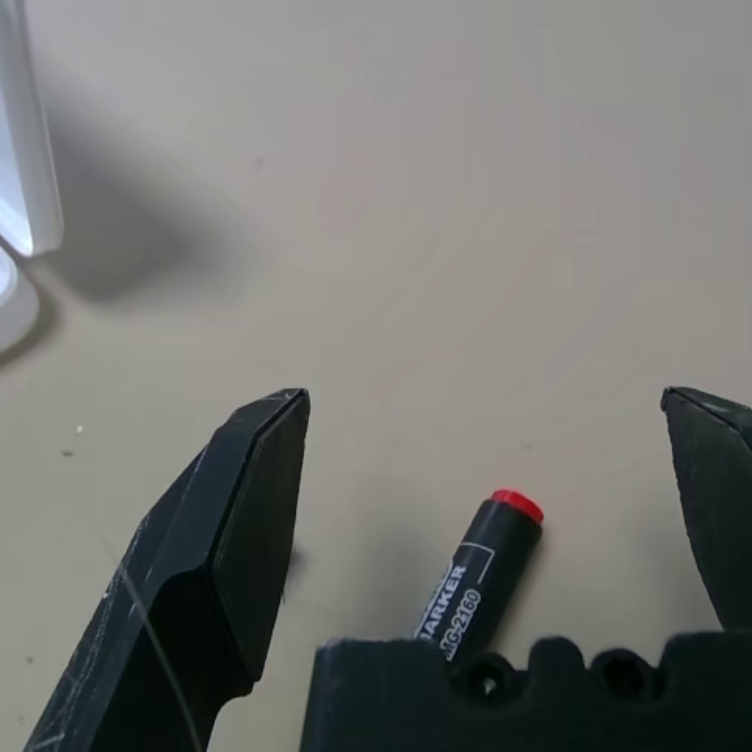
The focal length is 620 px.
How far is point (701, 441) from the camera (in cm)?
10.7
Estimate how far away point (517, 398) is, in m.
0.202
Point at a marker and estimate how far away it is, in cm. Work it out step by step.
Position in the image: (466, 610)
Edges: (451, 561), (513, 591)
Span in pixels = √((513 - 451)² + (591 - 561)²) = 69 px
Actual span ≈ 1.8 cm
Depth = focal length · actual span / span in pixels = 620 · 1.8 / 69 = 16.2 cm
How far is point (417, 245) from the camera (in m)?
0.233
